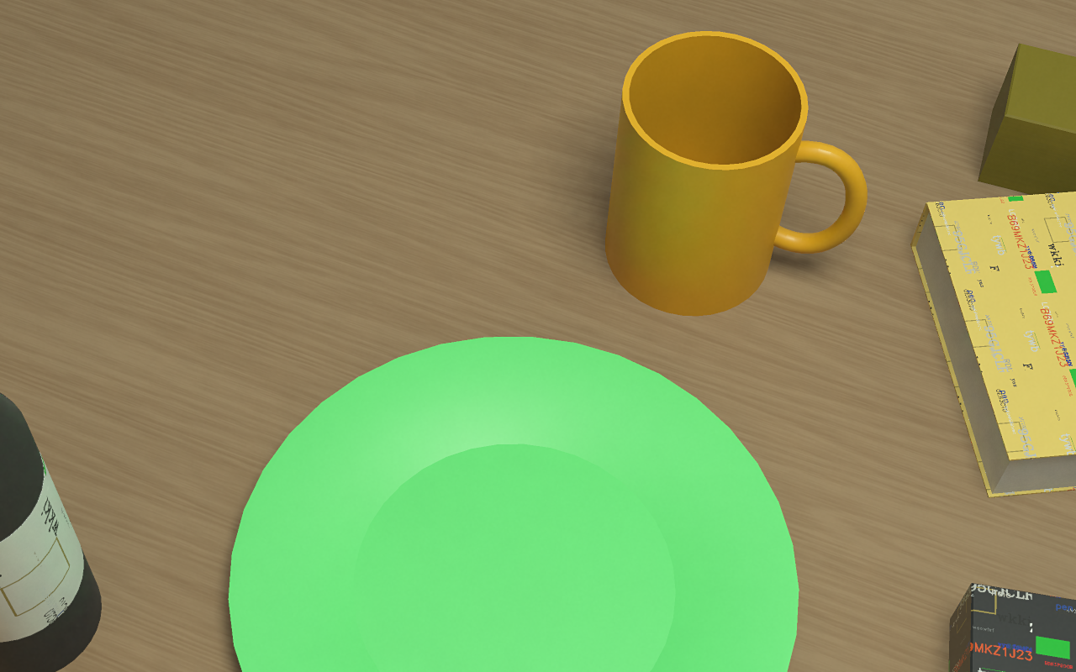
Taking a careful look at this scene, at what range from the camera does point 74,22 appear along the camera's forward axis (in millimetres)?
890

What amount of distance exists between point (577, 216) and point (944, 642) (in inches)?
10.93

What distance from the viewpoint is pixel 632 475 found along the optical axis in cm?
73.7

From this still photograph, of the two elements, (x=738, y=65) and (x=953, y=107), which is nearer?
(x=738, y=65)

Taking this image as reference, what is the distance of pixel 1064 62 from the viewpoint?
0.827 meters

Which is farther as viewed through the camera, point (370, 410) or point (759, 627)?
point (370, 410)

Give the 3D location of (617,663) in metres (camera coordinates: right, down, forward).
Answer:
(0.034, 0.139, 0.688)

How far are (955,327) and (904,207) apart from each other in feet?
0.292

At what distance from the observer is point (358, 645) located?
68.7cm

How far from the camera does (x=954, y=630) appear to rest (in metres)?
0.695

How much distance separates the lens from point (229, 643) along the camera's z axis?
27.20 inches

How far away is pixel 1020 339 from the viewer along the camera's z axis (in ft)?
2.462

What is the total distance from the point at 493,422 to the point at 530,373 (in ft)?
0.098

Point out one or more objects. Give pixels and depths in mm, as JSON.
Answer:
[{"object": "mug", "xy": [705, 211], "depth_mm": 727}]

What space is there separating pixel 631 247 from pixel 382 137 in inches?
6.35

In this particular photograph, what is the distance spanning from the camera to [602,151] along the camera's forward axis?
33.53 inches

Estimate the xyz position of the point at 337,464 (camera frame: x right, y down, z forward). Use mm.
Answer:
(-90, 58, 728)

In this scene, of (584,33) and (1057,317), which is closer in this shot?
(1057,317)
